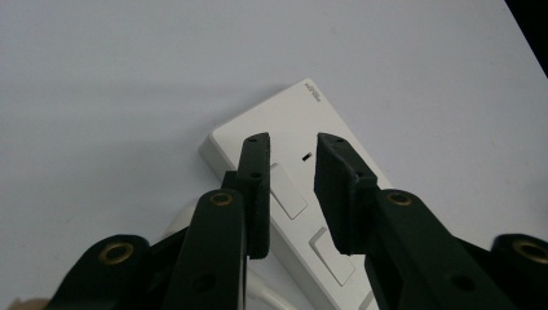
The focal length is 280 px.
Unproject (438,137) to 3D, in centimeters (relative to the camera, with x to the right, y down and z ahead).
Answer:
(15.7, -1.7, 26.6)

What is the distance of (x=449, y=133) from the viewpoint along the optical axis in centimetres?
27.5

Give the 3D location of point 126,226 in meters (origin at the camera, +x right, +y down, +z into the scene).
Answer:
(-0.073, 0.035, 0.137)

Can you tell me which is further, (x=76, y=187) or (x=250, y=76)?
(x=250, y=76)

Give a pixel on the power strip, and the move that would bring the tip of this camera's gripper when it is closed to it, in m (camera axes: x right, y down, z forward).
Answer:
(310, 110), offset (0.014, -0.036, 0.065)

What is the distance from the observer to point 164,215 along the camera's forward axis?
14.6 centimetres

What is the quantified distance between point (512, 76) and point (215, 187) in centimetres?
45.2

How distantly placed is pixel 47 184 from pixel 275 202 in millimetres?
109

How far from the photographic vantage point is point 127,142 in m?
0.150

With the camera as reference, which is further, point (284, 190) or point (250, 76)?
point (250, 76)

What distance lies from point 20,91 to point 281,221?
14.5 centimetres

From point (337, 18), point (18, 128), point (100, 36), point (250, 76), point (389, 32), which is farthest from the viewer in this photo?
point (389, 32)

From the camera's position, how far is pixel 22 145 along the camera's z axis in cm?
13.0

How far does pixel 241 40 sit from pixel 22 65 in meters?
0.127

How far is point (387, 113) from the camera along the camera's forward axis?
245mm

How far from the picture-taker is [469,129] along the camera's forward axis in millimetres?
295

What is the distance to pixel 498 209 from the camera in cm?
27.2

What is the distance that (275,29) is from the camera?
0.222 meters
